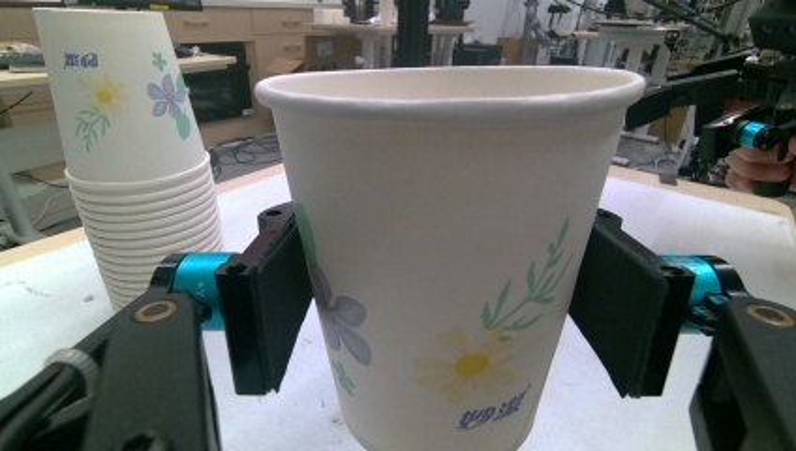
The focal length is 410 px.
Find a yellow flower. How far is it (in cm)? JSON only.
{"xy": [472, 371], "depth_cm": 7.8}
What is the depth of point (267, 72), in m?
2.609
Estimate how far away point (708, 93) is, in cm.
31.4
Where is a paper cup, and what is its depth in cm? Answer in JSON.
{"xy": [130, 139], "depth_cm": 20.1}
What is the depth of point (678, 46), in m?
1.306
